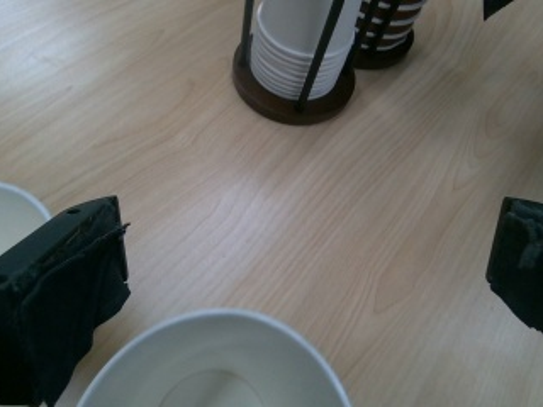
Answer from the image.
**Question:** Depth of point column 262, row 114 from the viewer in cm? Roughly is fine. Leave out the unit.
**Answer:** 30

**Question:** Is point column 370, row 309 more remote from the camera than point column 494, row 48? Yes or no?
**Answer:** No.

**Question:** Along the viewing direction, how far away is point column 455, row 77 in cm? Roughly is fine. Leave out the unit.
**Answer:** 36

**Question:** Please report the distance between the lens and point column 131, row 136. Measure in cm. Roughly is fine. Leave out the unit.
**Answer:** 27

**Question:** For this image, determine the depth of point column 202, row 89. Measure in cm. Roughly is fine. Leave out the unit.
**Answer:** 30

**Question:** How far apart, point to point, are point column 455, row 77 and point column 421, row 121 in cm? Roughly is fine. Leave out the unit.
**Answer:** 8

**Question:** How far away from the viewer does point column 421, row 121 sit in cm? Roughly is fine. Leave out the unit.
**Answer:** 33

